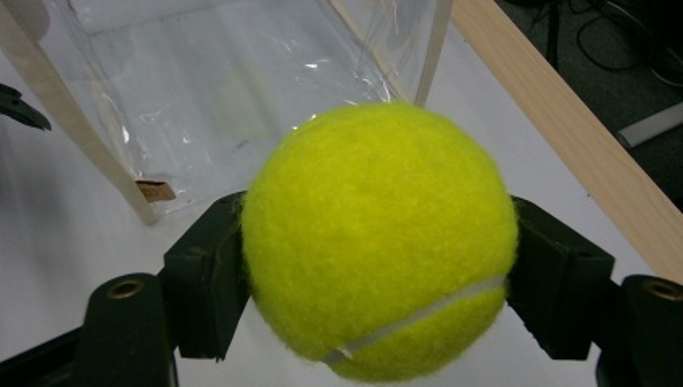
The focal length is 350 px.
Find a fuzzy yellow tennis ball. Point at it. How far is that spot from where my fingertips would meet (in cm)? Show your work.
Where the fingertips would meet: pixel (368, 220), depth: about 11.2 cm
Fuzzy yellow tennis ball: pixel (379, 242), depth: about 6.8 cm
Ahead = object depth - fingertip depth = 6.8 - 11.2 = -4.4 cm
Right of the fingertips: about -0.1 cm
Down from the fingertips: about 0.1 cm
Straight-line distance = sqrt(ahead^2 + right^2 + down^2) = sqrt((-4.4)^2 + (-0.1)^2 + 0.1^2) = 4.4 cm
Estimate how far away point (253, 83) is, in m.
0.325
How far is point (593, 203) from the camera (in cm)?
30.8
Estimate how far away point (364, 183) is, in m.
0.071
